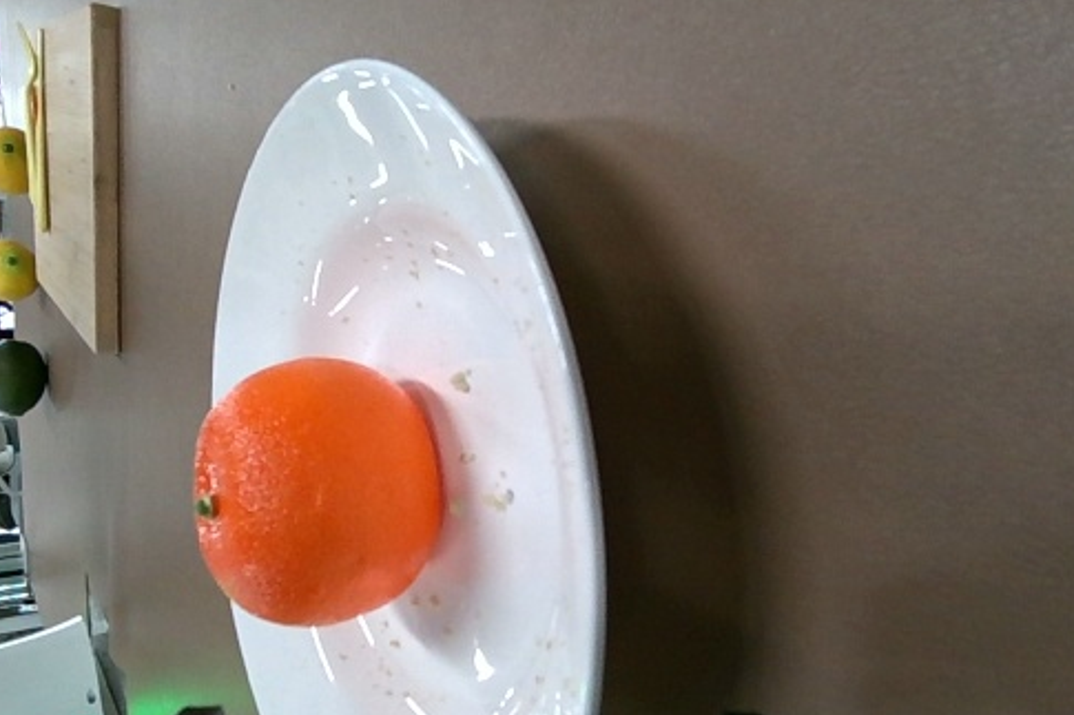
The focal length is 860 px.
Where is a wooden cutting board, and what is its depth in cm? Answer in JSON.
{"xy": [76, 253], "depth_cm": 66.9}
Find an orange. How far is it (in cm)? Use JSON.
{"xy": [317, 485], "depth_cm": 21.4}
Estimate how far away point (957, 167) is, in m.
0.128
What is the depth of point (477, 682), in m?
0.235
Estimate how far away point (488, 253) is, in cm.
20.3
